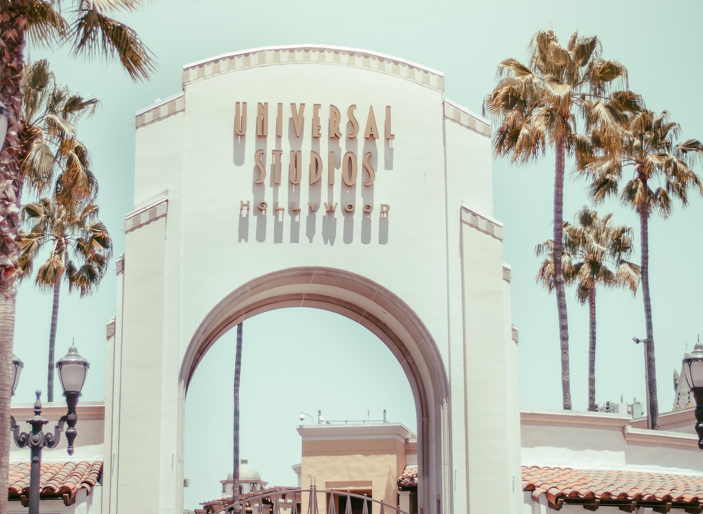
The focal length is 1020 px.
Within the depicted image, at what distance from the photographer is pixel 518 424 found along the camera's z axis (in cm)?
1503

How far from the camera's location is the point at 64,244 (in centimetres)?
3222

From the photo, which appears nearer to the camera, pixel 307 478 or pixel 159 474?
pixel 159 474

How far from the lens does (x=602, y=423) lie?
58.8ft

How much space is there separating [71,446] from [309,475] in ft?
47.2

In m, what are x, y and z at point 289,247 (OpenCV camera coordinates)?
(-0.90, -0.14, 14.81)

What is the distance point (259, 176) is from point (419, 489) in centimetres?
574

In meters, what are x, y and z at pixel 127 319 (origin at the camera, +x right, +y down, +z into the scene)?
(-3.10, 0.87, 14.02)

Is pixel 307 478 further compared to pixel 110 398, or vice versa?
pixel 307 478

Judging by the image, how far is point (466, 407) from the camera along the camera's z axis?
47.5 feet

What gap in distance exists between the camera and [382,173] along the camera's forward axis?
595 inches

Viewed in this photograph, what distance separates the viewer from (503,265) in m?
15.1

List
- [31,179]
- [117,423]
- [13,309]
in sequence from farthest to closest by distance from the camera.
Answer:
[31,179] > [117,423] > [13,309]

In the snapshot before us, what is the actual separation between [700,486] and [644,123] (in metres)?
16.2

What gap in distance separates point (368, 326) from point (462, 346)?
2542 millimetres

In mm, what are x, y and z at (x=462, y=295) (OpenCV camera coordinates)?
(1615, 561, 14910)

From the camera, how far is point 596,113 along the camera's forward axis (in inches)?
1020

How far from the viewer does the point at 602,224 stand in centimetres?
3620

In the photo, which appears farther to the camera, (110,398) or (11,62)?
(110,398)

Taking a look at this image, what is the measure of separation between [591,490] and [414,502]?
5.62 m

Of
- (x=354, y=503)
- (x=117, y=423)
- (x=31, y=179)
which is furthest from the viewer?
(x=354, y=503)

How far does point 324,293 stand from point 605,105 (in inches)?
510

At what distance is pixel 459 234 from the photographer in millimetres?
15107
